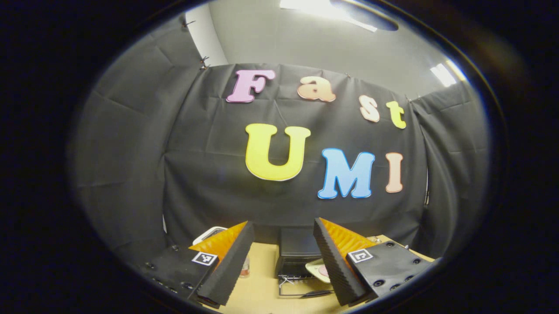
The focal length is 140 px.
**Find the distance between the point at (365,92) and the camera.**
I'd estimate 33.0 in.

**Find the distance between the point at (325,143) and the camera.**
I'd estimate 29.9 in.

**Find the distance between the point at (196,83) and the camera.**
I'd estimate 30.1 in.

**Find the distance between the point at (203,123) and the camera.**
I'd estimate 28.9 in.

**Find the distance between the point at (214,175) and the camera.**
I'd estimate 27.3 in.

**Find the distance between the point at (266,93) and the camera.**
I'd estimate 31.8 in.

